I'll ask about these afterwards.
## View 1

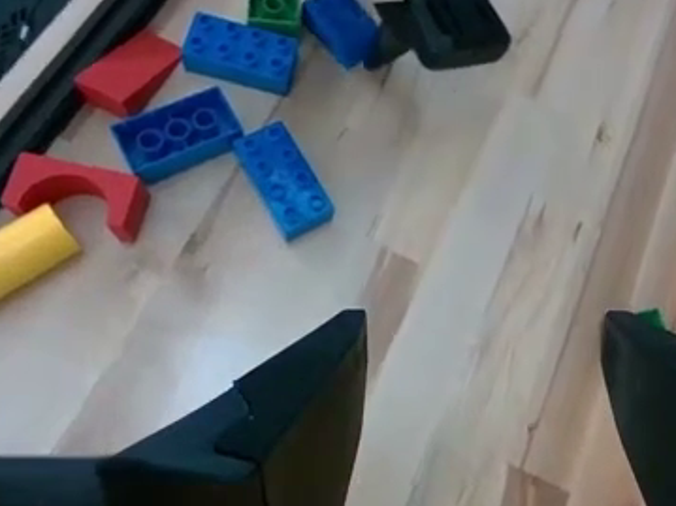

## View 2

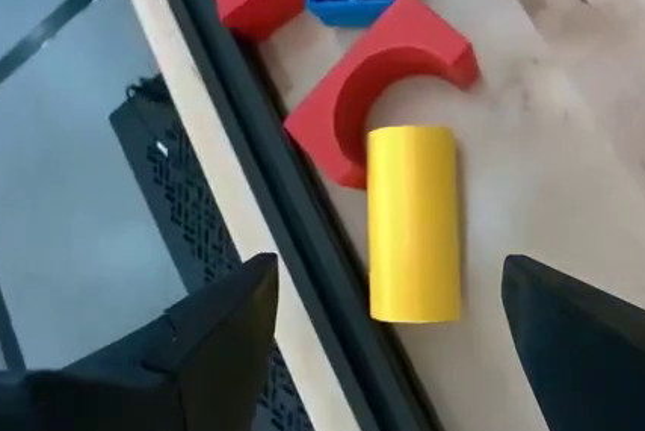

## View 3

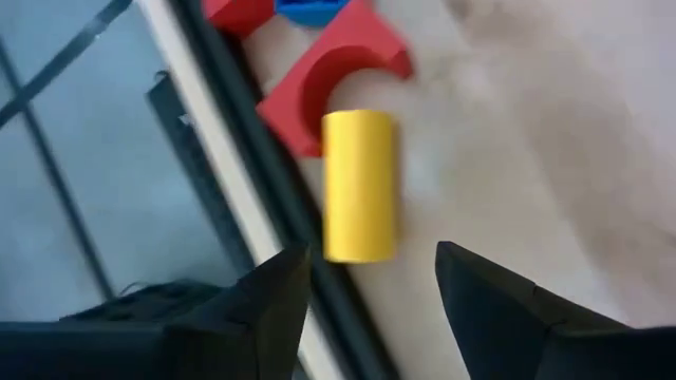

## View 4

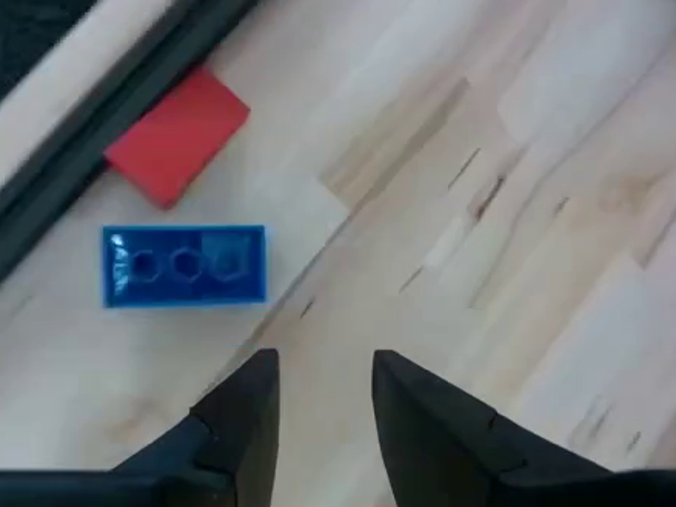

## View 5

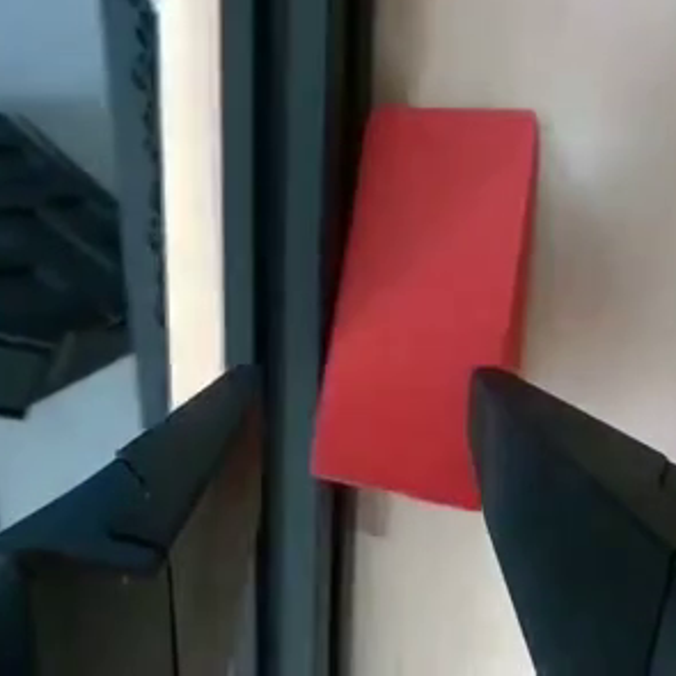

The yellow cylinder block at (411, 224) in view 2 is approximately 3.0 centimetres in width.
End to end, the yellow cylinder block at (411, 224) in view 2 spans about 5.9 centimetres.
